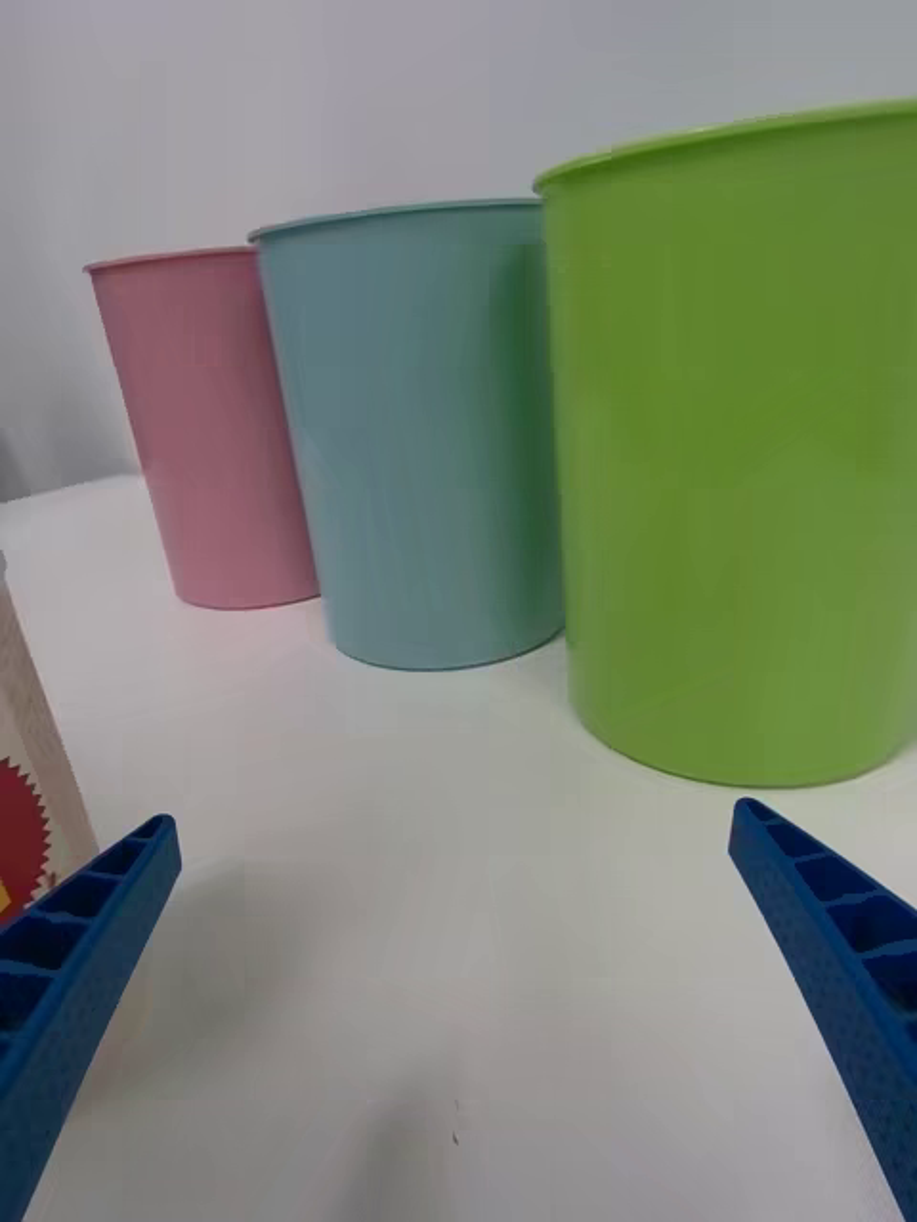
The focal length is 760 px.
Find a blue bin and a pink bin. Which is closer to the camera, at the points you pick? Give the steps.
Blue bin: at (419, 392), depth ≈ 34.7 cm
Pink bin: at (191, 358), depth ≈ 44.7 cm
Compare the depths: 34.7 < 44.7
Closer to the camera: blue bin
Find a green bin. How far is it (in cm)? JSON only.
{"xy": [736, 367], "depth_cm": 23.2}
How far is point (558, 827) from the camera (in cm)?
28.2
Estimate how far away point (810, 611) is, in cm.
25.6
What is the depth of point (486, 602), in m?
0.394
